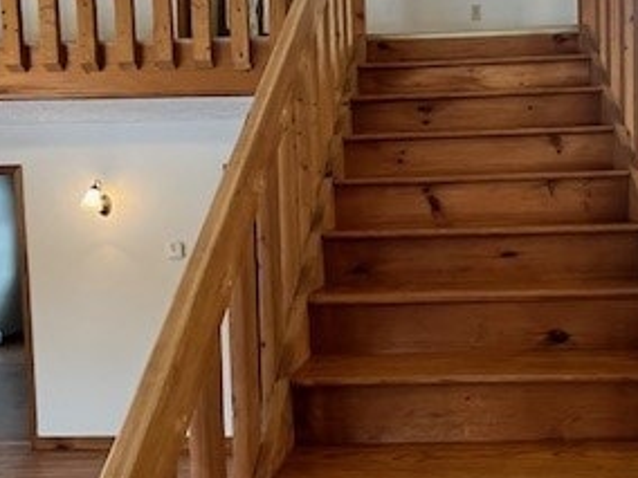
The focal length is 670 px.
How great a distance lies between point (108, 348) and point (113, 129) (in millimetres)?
1480

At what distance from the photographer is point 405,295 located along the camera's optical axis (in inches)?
79.4

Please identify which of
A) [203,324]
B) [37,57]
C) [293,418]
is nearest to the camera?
[203,324]

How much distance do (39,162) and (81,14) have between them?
1.92 meters

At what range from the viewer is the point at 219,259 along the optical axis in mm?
1381

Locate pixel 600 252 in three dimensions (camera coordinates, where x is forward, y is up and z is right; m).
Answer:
(2.10, -0.05, 0.95)

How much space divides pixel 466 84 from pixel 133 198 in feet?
8.61

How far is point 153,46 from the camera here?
3.17 metres

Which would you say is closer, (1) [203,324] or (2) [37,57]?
(1) [203,324]

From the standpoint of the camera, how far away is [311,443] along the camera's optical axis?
1.85 m

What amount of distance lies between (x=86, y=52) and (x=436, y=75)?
157cm

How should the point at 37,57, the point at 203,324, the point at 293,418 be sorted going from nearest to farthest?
1. the point at 203,324
2. the point at 293,418
3. the point at 37,57

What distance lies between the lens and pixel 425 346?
2018mm

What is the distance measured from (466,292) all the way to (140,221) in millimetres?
3223

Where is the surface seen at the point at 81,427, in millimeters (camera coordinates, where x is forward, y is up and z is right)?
(4955, -1257, -1524)

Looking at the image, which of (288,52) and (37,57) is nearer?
(288,52)

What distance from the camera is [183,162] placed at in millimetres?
4646

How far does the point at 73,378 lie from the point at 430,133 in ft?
11.0

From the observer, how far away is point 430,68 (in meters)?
3.04

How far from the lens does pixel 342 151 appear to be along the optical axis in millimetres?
2659

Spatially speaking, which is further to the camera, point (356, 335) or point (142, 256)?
point (142, 256)

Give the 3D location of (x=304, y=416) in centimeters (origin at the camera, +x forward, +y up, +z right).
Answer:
(185, -47, -2)

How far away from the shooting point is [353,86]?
2.99m
